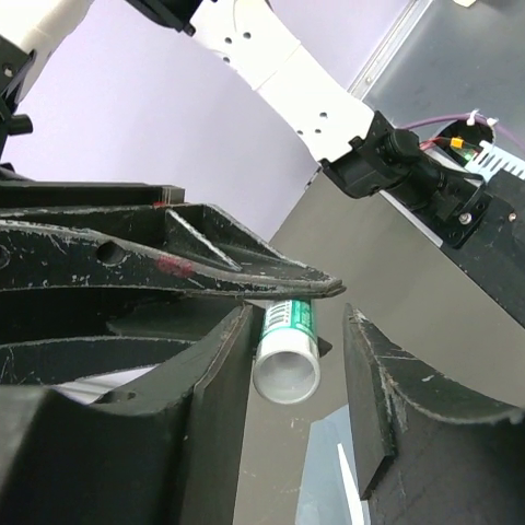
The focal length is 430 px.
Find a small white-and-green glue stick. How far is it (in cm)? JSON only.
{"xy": [288, 370], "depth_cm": 12.6}
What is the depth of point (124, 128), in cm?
68.1
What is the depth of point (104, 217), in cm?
15.7
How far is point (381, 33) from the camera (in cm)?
72.2
